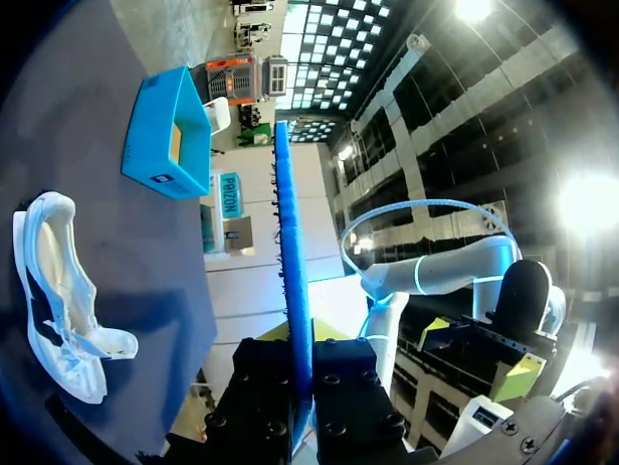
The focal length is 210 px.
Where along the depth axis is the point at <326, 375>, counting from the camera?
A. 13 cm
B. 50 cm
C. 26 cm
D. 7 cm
D.
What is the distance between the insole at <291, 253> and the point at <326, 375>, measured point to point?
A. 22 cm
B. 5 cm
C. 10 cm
B.
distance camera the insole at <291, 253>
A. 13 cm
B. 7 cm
B.
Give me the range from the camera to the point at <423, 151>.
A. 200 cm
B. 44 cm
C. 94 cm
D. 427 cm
D.
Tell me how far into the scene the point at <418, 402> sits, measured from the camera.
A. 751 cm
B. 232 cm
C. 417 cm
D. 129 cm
C.
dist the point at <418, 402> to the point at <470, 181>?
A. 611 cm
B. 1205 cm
A.
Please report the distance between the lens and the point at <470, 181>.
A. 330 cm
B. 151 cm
A.
